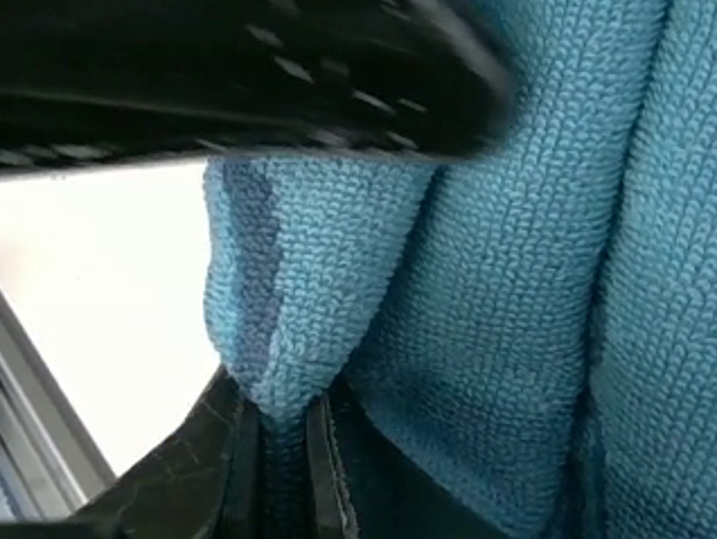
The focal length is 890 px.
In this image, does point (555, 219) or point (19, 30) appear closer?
point (19, 30)

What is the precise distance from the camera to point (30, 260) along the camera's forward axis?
35.0 cm

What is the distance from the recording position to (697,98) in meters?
0.11

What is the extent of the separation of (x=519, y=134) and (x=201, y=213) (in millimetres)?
140

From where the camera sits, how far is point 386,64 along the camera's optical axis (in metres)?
0.10

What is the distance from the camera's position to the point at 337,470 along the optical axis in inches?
3.67

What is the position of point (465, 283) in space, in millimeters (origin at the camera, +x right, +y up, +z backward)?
(14, -2, -122)

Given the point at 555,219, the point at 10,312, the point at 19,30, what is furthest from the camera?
the point at 10,312

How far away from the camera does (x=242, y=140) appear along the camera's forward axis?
0.351 feet

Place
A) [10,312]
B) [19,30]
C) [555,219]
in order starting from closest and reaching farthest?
1. [19,30]
2. [555,219]
3. [10,312]

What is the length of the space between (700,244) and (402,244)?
0.04 meters

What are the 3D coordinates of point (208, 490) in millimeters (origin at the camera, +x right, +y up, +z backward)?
(-15, -22, -87)

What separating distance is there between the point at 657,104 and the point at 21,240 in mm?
299

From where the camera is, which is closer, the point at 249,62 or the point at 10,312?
the point at 249,62

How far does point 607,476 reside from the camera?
12.2cm

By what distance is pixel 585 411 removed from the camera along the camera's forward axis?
12.7 cm

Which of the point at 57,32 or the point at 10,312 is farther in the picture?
the point at 10,312

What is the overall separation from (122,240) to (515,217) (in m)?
0.19

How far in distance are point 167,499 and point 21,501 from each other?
13.91 inches

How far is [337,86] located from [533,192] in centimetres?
2.9

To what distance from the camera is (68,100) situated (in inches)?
3.98

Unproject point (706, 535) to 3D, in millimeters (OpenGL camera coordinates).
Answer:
(43, -33, -112)

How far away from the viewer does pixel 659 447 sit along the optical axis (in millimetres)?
115
